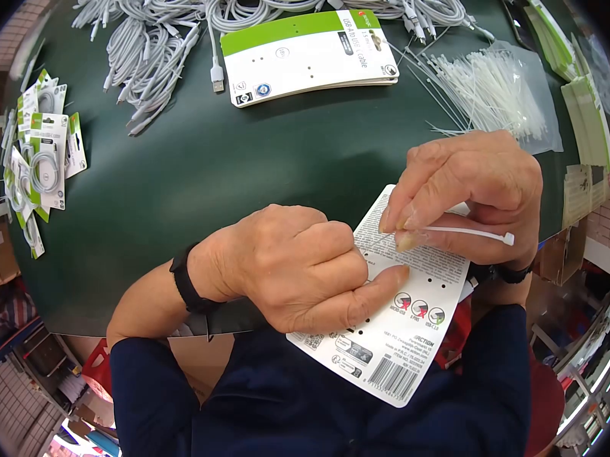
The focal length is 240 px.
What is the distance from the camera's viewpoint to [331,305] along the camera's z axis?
0.430 ft

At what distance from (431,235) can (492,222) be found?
40 mm

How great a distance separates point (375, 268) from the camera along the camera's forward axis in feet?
0.537

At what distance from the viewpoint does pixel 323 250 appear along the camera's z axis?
137 mm

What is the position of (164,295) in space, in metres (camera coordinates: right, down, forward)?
(-0.143, 0.067, 0.203)

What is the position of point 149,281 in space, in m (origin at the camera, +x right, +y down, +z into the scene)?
(-0.170, 0.057, 0.213)

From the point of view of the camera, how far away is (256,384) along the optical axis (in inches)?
7.81

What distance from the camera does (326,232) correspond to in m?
0.140

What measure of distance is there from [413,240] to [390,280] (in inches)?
1.32

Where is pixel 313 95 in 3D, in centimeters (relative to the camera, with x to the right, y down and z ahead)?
(1.1, -14.6, 22.8)

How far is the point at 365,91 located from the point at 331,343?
0.252 metres

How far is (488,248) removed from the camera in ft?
0.354

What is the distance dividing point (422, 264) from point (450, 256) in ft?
0.080

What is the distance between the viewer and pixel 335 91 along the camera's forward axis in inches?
8.96

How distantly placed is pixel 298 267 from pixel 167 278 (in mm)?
151

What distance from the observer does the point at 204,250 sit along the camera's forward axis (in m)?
0.192

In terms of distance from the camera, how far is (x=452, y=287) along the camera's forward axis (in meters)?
0.135
